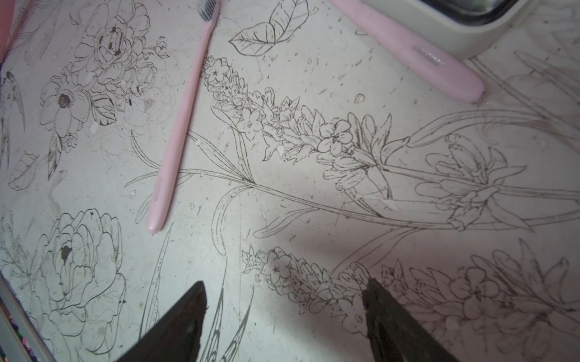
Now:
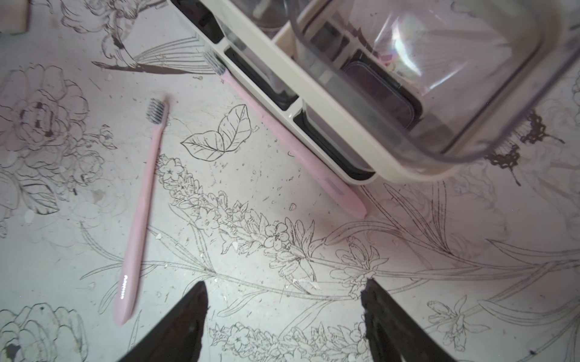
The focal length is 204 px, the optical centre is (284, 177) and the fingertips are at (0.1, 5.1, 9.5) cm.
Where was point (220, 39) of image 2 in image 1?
out of view
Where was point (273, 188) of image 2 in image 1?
[332, 77]
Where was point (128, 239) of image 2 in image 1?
[167, 146]
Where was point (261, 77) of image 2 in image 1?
out of view
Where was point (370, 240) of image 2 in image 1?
[488, 138]
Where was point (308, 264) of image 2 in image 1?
[380, 174]
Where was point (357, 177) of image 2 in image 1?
[477, 21]
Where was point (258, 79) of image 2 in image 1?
out of view
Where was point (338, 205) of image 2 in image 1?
[431, 88]
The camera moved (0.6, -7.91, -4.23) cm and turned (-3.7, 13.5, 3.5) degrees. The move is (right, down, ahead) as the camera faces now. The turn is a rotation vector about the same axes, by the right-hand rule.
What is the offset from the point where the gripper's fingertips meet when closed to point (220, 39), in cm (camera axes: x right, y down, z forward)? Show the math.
Same point in image 1: out of view, so can't triangulate
Depth ≈ 16.9 cm
Right of the camera ≈ -5.3 cm
Down from the camera ≈ -10.7 cm
From the fingertips = (right, down, depth) − fingertips = (-5.3, -10.7, 16.9) − (0.1, 5.1, 9.5) = (-5.4, -15.8, 7.4) cm
Between the fingers? no
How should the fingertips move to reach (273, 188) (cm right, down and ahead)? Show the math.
Same point in image 1: (332, 77)
Lens distortion: small
Corrected for the turn = (332, 77) rotated by (3.7, -13.5, -3.5) degrees = (277, 61)
Disparity in y = 61 − 188 = -127 px
Pixels from centre = 61 − 177 = -116 px
Depth = (focal length × move down − pixels from centre × move ahead) ÷ disparity = (204 × (-7.91) − (-116) × (-4.23)) ÷ (-127) = (-1613.64 − 490.68) ÷ (-127) = -2104.32 ÷ (-127) = 16.6 cm
Right of the camera = (x − centre x) × depth ÷ focal length = (273 − 284) × 16.6 ÷ 204 = -0.9 cm
Down from the camera = (y − centre y) × depth ÷ focal length = (188 − 177) × 16.6 ÷ 204 = 0.9 cm
From the fingertips = (right, down, depth) − fingertips = (-0.9, 0.9, 16.6) − (0.1, 5.1, 9.5) = (-1.0, -4.2, 7.1) cm
Between the fingers? no
